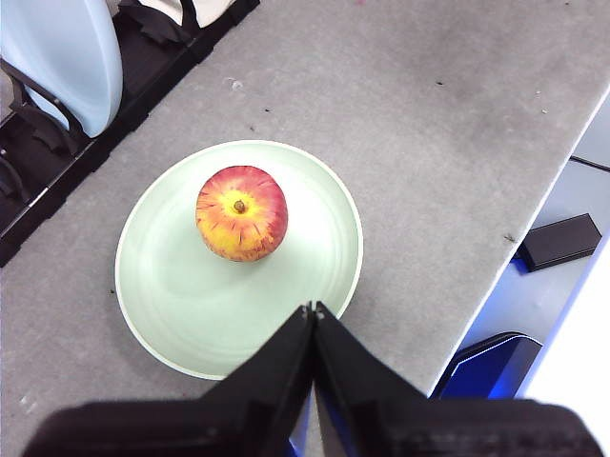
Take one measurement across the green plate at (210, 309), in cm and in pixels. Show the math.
True span ≈ 19.6 cm
Edge pixels: (122, 311), (348, 192)
Span in pixels = √((348 − 122)² + (311 − 192)²) = 255 px
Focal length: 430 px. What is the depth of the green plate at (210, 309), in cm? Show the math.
Distance = focal length × true span ÷ span in pixels = 430 × 19.6 ÷ 255 = 33.1 cm
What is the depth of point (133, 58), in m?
0.460
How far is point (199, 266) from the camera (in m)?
0.362
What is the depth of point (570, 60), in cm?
39.4
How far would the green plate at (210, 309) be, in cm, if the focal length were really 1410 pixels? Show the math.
Distance = focal length × true span ÷ span in pixels = 1410 × 19.6 ÷ 255 = 108.4 cm
